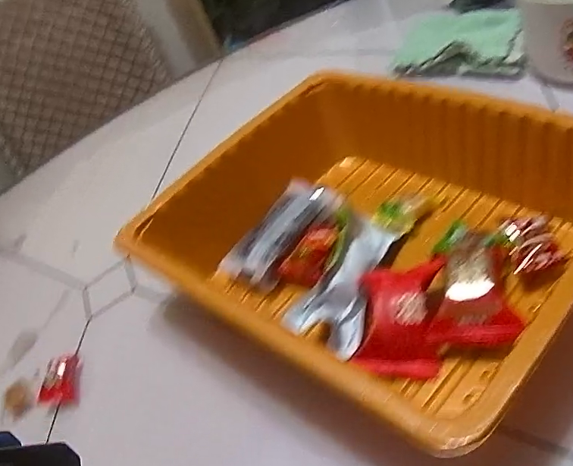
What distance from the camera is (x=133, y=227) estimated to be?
0.370 metres

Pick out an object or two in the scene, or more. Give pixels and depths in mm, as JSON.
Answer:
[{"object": "orange ribbed tray", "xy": [503, 124], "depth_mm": 332}, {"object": "green cloth", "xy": [460, 43], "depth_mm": 489}]

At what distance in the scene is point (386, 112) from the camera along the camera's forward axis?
0.406 metres

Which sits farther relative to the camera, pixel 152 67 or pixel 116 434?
pixel 152 67

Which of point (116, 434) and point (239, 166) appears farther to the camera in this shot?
point (239, 166)

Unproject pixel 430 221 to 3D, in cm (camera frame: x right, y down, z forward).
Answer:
(9.4, -0.9, 36.9)

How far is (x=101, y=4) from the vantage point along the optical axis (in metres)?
1.180

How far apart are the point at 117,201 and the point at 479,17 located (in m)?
0.412

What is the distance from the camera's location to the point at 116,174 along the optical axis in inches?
24.01

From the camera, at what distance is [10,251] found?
586 mm

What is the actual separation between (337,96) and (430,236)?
0.469ft

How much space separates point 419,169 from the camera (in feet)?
1.327

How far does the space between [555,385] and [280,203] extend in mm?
225

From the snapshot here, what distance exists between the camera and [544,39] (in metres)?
0.424

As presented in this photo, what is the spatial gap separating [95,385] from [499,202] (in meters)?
0.305

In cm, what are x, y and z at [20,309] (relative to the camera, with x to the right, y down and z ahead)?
(-25.0, 6.1, 48.9)

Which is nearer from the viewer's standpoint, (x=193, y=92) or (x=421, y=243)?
(x=421, y=243)

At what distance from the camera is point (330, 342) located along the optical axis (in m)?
0.311
